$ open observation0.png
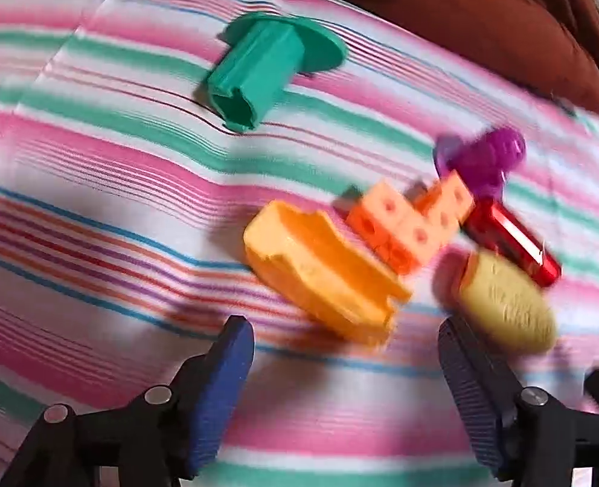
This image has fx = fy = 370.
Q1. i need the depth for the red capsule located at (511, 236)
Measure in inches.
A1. 7.0

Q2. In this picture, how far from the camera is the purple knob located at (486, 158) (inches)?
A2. 7.1

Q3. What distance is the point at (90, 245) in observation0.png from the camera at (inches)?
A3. 5.4

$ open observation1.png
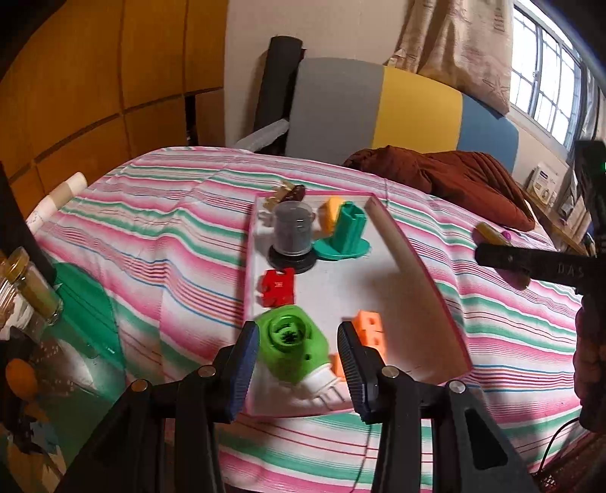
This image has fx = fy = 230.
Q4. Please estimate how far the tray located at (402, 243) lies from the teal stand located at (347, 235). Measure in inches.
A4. 3.2

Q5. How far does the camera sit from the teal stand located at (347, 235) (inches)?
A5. 9.8

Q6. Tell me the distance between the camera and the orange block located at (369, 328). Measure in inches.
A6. 7.2

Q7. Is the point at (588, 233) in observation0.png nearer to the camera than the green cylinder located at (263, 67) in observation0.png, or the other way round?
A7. green cylinder located at (263, 67) in observation0.png

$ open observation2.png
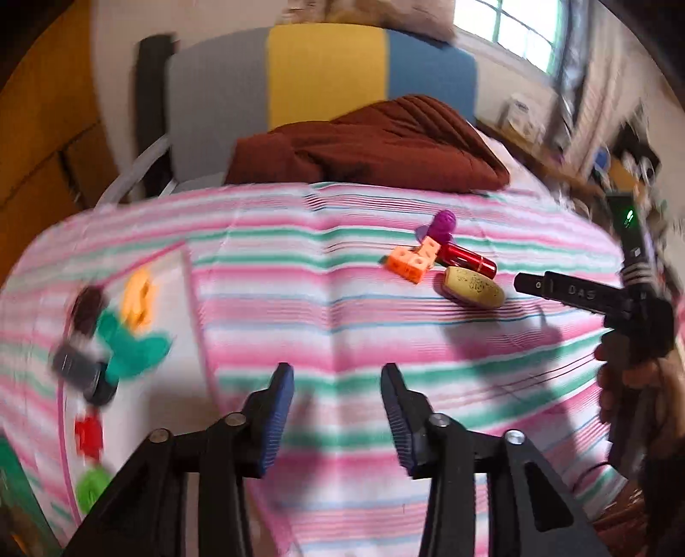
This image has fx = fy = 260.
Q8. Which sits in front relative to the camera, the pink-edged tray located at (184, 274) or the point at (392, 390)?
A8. point at (392, 390)

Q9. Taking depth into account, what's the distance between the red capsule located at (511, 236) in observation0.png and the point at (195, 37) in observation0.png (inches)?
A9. 8.5

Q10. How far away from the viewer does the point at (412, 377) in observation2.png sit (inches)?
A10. 7.9

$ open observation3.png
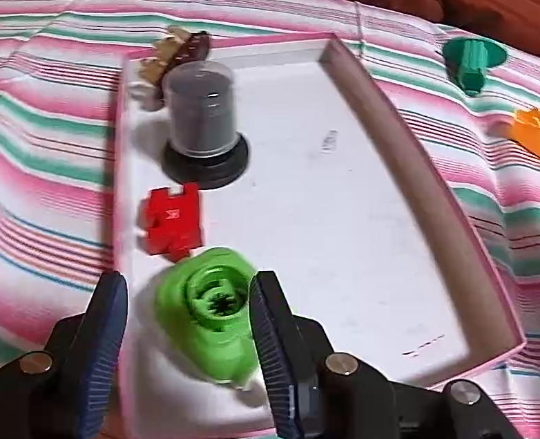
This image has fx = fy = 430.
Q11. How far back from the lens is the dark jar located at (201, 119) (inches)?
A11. 9.2

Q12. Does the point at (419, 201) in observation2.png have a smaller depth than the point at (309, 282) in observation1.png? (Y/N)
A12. N.

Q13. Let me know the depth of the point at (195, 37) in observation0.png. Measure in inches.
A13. 7.5

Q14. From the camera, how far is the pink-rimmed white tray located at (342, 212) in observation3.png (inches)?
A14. 10.2

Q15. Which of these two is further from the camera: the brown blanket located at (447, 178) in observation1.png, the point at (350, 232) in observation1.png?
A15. brown blanket located at (447, 178) in observation1.png

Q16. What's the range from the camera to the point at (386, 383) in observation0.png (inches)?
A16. 5.9

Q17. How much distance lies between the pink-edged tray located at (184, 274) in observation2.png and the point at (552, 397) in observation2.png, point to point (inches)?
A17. 16.1

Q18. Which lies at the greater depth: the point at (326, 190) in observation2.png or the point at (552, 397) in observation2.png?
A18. point at (326, 190) in observation2.png

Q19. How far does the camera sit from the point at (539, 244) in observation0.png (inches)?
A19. 7.1

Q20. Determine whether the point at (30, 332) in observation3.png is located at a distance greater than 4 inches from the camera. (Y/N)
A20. Y.

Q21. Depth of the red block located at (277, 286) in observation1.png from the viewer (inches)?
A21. 8.8

